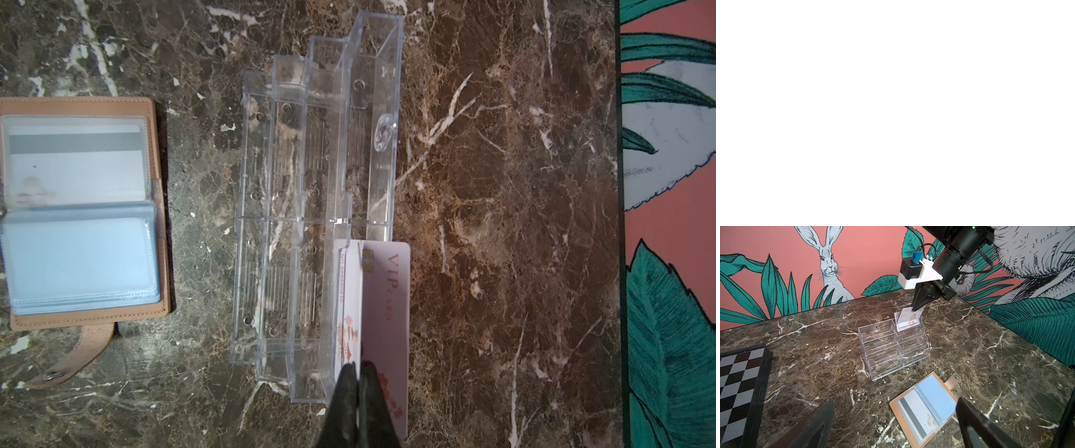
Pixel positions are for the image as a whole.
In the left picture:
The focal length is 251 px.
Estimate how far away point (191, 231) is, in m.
0.205
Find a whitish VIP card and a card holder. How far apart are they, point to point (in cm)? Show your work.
Whitish VIP card: at (388, 293), depth: about 12.2 cm
Card holder: at (76, 104), depth: about 18.6 cm
Difference in the image plane: about 25.1 cm
Depth difference = 18.6 - 12.2 = 6.4 cm
Straight-line distance = sqrt(difference in the image plane^2 + depth difference^2) = sqrt(25.1^2 + 6.4^2) = 25.9 cm
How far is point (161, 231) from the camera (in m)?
0.200
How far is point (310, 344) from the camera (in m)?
0.220
